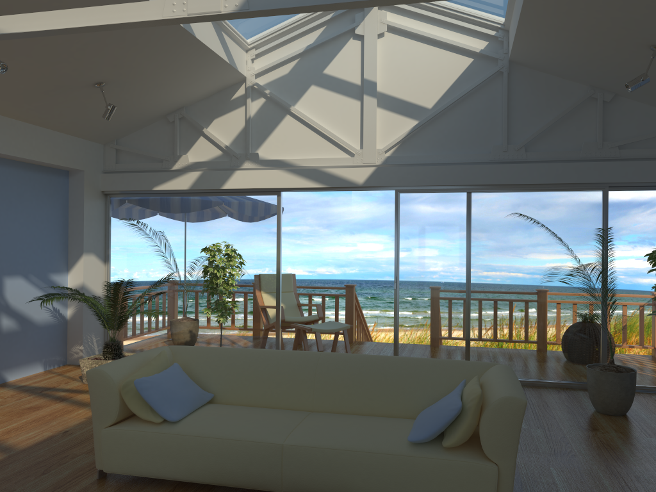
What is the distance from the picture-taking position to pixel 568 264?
558cm

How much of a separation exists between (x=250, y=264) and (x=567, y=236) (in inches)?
132

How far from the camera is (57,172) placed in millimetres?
6277

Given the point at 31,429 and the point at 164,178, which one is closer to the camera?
the point at 31,429

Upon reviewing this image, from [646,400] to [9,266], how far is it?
20.3 ft

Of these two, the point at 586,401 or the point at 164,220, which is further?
the point at 164,220

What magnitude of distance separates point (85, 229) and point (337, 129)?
307 cm

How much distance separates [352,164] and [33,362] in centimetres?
394

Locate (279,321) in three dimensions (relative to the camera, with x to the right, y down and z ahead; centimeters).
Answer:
(-54, 83, 630)

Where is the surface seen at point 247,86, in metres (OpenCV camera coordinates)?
(-0.90, -1.77, 6.33)

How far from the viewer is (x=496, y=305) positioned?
5.74m

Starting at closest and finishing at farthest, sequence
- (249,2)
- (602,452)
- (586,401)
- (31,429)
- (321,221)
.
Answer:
(249,2) → (602,452) → (31,429) → (586,401) → (321,221)

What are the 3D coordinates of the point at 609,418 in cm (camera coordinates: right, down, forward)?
(226, 139, 457)

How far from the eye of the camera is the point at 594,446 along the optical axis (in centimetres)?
392

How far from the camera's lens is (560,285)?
5597 millimetres

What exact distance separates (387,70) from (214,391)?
3884 mm

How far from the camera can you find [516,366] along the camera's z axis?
224 inches

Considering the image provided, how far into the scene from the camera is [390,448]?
9.45 feet

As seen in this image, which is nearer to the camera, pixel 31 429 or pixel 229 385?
pixel 229 385

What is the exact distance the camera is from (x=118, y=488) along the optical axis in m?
3.18

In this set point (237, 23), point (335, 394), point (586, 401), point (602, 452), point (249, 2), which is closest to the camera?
point (249, 2)

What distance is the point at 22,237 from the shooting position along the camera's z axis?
5784 millimetres

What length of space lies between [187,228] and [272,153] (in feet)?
4.37
